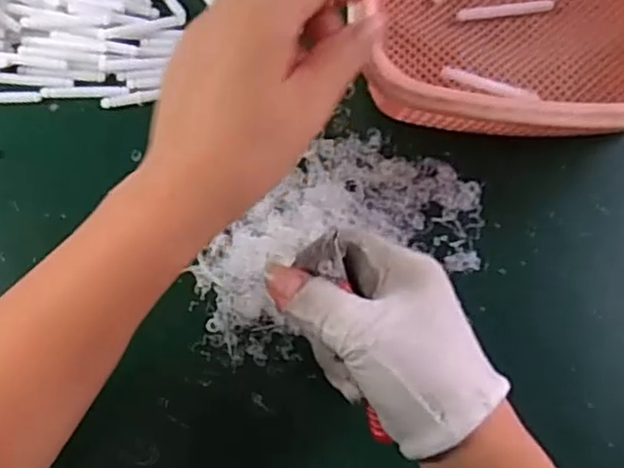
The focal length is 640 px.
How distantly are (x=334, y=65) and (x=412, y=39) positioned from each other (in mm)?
162

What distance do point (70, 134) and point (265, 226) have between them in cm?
14.5

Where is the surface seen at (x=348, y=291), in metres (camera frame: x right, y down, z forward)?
(0.015, 0.028, 0.310)

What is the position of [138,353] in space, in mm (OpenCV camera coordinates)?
(-107, 73, 380)

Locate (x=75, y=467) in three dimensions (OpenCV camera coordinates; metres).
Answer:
(-0.141, 0.140, 0.353)

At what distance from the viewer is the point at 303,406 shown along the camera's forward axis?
1.260ft

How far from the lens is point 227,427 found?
37.9 centimetres

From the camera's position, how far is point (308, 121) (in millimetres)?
304

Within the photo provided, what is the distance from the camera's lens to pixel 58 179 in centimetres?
41.0

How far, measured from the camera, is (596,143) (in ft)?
1.49

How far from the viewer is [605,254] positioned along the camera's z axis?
1.465 ft

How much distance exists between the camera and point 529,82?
461mm

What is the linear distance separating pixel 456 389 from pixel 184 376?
0.17m

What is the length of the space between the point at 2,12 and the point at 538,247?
1.224ft

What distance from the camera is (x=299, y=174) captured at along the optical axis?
1.379 ft

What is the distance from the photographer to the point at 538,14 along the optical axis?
480mm
